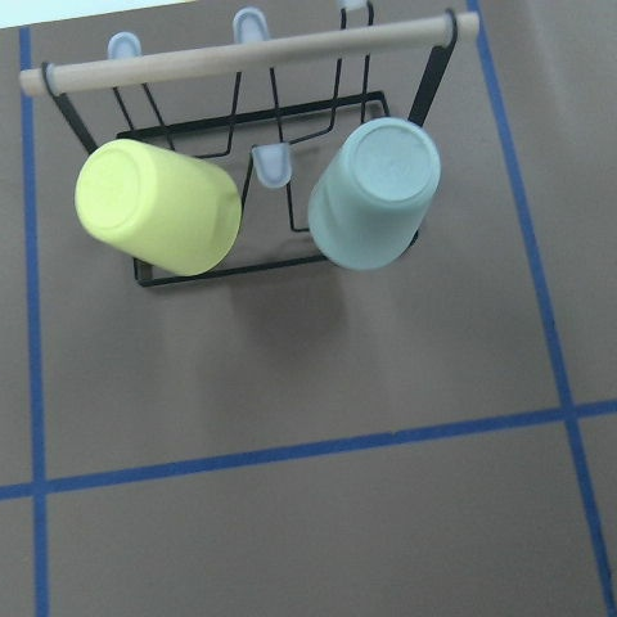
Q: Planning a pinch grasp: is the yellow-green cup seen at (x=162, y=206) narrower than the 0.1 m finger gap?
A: yes
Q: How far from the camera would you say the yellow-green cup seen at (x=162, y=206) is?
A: In camera coordinates, the yellow-green cup seen at (x=162, y=206) has a depth of 32.8 cm.
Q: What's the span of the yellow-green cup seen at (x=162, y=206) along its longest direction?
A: The overall length of the yellow-green cup seen at (x=162, y=206) works out to 10.3 cm.
